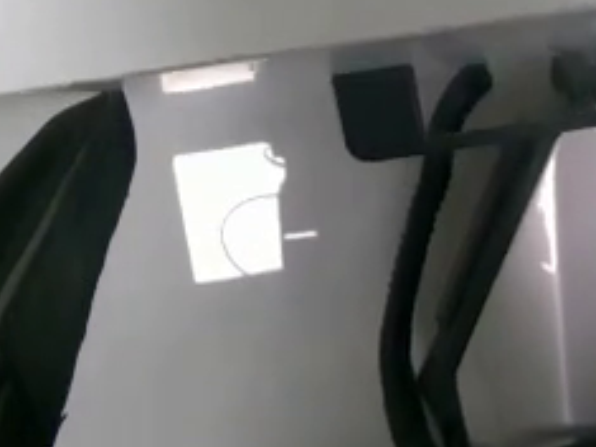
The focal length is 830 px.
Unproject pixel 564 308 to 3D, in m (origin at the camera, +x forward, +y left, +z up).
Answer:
(0.285, -0.093, -0.030)

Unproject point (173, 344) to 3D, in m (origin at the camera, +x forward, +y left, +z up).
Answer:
(0.284, 0.040, -0.039)

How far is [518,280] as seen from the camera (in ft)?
0.92

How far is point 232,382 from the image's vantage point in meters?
0.28

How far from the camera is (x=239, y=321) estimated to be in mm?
283

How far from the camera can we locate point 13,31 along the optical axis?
12.6 cm

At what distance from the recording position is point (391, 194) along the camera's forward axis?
0.28 m

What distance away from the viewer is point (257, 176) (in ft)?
0.90

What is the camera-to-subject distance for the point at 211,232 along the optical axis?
10.98 inches

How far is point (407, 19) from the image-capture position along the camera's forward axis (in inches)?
4.78

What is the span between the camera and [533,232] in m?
0.28

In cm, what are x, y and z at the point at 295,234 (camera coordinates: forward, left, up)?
(27.9, 0.0, -0.3)

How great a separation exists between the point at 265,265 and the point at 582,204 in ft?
0.36
